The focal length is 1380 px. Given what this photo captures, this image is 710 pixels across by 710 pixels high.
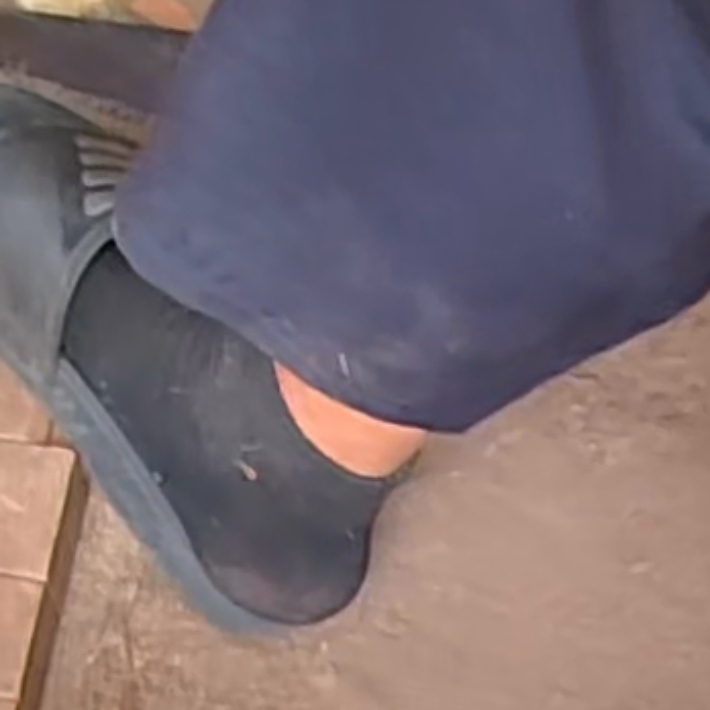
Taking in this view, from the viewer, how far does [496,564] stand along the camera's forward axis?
0.58 m

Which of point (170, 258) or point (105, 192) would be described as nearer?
point (170, 258)

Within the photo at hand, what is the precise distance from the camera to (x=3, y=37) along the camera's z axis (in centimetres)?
72.7

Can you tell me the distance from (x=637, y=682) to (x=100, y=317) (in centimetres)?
25.7

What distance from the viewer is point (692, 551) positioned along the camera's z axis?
583 millimetres

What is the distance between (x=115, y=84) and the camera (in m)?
0.72

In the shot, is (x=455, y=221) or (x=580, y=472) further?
(x=580, y=472)

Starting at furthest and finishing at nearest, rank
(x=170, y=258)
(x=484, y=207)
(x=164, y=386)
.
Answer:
1. (x=164, y=386)
2. (x=170, y=258)
3. (x=484, y=207)

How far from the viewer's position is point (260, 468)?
45.3cm

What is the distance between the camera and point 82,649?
1.754ft

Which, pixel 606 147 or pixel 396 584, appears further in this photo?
pixel 396 584

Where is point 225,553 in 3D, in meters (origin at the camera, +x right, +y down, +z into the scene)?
(-0.047, 0.072, 0.500)

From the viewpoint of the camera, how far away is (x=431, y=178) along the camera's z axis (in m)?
0.30

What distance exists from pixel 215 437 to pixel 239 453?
1.5cm

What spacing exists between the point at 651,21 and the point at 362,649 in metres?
0.35

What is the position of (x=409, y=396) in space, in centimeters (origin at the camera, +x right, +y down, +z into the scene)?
(1.5, 1.1, 37.6)

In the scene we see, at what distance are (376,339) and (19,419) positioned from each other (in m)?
0.24

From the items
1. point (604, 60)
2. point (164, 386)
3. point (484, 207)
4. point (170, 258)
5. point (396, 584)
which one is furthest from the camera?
point (396, 584)

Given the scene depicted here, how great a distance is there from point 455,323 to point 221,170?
0.238 feet

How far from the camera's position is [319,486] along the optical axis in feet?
1.49

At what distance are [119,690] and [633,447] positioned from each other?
0.25 metres

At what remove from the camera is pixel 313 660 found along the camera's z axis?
53.7 centimetres

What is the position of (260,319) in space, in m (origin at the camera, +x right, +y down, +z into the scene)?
(-0.026, -0.010, 0.379)
